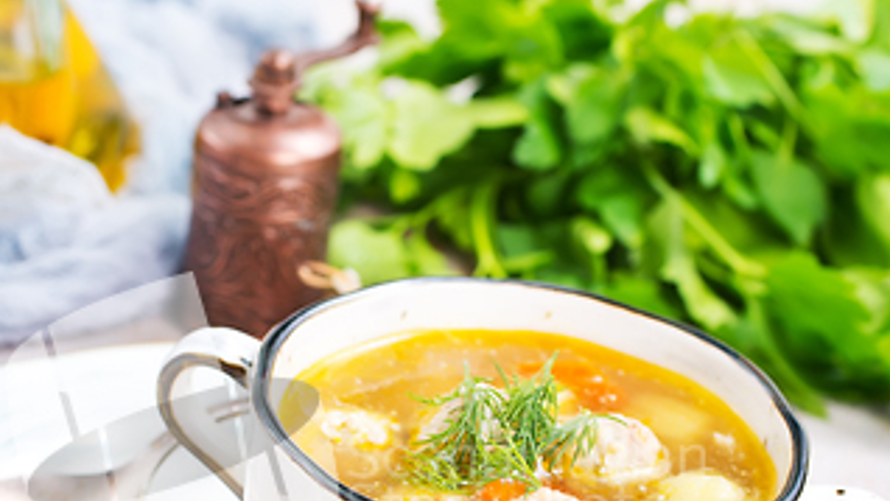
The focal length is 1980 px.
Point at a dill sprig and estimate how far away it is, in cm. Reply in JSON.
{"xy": [499, 435], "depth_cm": 44.2}
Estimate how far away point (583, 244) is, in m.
0.66
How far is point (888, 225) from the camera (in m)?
0.67
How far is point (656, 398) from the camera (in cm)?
47.0
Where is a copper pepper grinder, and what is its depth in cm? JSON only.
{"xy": [267, 191], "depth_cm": 61.4}
